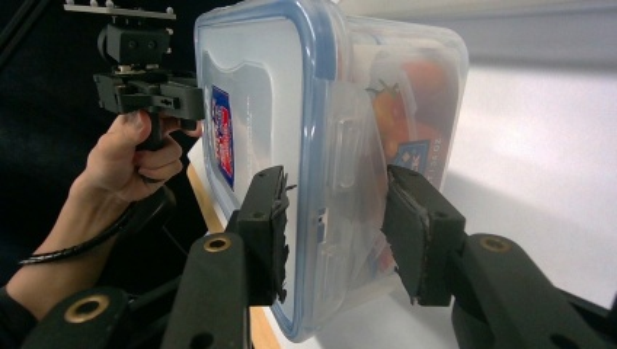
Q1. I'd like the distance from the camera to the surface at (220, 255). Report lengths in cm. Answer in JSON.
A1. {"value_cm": 6.5}

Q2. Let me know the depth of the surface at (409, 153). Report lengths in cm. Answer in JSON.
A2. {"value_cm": 11.6}

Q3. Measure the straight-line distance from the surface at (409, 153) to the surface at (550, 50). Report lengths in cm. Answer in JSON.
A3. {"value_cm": 13.5}

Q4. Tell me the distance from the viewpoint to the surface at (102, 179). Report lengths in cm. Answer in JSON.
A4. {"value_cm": 30.6}

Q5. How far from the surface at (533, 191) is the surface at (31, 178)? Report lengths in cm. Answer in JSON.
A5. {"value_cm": 133.8}

